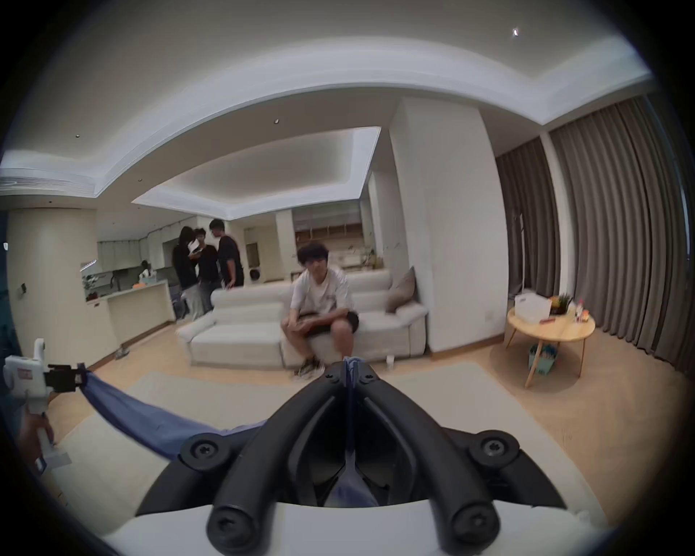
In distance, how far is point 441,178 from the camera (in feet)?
4.600

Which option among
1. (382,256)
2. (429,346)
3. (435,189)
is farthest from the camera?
(382,256)

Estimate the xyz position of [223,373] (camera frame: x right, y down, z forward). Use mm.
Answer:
(-1261, 974, 1726)

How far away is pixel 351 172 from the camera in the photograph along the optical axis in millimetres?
4102

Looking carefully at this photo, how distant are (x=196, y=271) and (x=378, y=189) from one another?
10.555 feet

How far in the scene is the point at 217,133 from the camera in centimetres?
140.3

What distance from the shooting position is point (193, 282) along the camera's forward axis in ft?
7.460

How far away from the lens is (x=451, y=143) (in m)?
1.349

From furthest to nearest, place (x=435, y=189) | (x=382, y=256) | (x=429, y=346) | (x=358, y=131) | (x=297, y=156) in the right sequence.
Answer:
(x=382, y=256), (x=297, y=156), (x=358, y=131), (x=429, y=346), (x=435, y=189)

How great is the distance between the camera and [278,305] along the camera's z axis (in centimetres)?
227.9

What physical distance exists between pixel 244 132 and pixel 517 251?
13.143ft

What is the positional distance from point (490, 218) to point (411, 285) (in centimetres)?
95.5

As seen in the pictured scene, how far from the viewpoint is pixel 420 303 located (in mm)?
1871

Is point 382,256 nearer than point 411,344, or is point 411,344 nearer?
point 411,344

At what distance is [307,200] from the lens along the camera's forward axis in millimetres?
5204

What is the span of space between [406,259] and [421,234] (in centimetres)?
197.5

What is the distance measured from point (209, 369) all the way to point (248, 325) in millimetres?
692

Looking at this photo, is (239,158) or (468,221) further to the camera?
(239,158)

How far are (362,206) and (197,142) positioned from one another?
4.470 meters

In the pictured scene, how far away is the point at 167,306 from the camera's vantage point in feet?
10.889

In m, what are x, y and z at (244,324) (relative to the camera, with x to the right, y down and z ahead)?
(-1.230, 0.557, 2.232)

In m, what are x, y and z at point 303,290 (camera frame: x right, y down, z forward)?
(-0.359, 0.102, 1.688)
